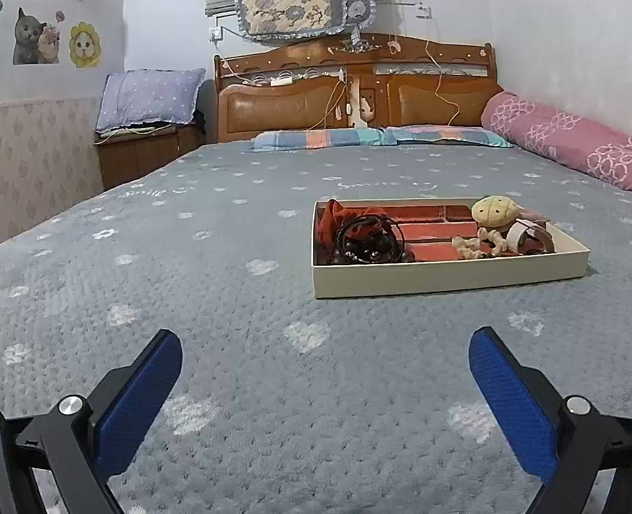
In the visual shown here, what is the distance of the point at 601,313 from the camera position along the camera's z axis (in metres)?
0.266

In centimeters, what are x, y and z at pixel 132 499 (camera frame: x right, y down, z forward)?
(-9.9, 13.3, 13.6)

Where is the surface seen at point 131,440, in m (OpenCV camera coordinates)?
(-0.048, 0.048, 0.073)

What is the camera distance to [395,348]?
270mm

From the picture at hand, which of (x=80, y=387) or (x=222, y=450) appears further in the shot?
(x=80, y=387)

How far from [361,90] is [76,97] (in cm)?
169.6

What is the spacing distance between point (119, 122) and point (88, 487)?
7.165ft

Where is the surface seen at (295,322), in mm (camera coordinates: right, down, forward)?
(-18, 59, 312)

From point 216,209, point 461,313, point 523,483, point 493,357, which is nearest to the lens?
point 493,357

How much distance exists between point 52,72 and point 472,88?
2.427 m

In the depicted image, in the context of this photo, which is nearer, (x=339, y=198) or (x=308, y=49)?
(x=339, y=198)

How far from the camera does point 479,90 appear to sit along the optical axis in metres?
1.786

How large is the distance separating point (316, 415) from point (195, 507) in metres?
0.098

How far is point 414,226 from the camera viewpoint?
51.5cm

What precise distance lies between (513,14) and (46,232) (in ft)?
7.711

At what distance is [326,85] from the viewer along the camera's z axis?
1.874 m

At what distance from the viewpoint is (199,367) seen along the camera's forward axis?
0.839ft

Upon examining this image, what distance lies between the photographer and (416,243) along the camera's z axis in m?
0.457

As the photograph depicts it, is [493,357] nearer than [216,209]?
Yes

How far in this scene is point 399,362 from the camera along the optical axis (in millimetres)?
253

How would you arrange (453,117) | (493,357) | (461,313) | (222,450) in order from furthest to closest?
(453,117) > (461,313) > (222,450) > (493,357)

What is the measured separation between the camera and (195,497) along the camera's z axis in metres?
0.146

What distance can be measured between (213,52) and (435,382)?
7.595 feet
